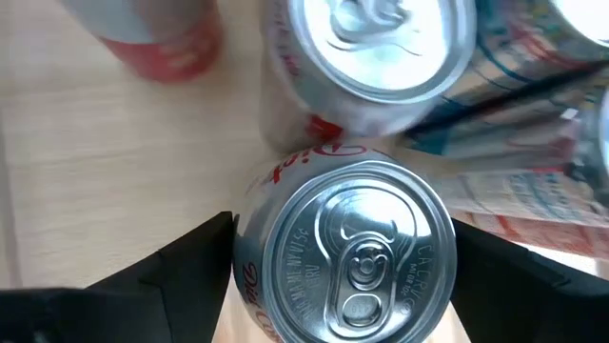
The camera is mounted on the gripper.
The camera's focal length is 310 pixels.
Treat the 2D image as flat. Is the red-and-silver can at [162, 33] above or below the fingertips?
above
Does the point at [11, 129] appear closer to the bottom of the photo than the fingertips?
no
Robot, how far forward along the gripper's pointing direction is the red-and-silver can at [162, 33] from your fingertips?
1.7 inches
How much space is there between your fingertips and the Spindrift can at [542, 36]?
3.3 inches
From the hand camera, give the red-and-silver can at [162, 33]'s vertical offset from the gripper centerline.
2.5 inches up
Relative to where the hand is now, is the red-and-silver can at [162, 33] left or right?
left
